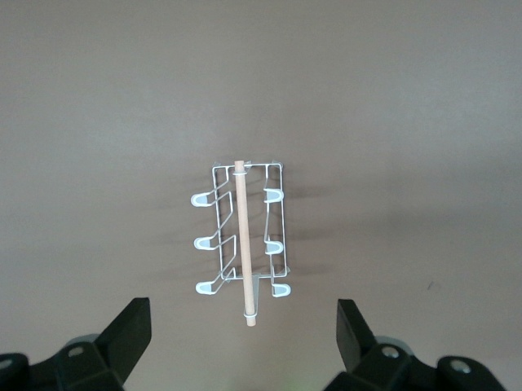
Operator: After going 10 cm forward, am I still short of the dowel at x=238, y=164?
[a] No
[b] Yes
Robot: b
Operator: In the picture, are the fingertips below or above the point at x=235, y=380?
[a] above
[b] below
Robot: a
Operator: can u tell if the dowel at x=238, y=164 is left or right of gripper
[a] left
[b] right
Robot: a
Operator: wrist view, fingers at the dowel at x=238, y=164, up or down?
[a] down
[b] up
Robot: b
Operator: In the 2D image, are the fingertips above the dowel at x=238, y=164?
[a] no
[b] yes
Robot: a
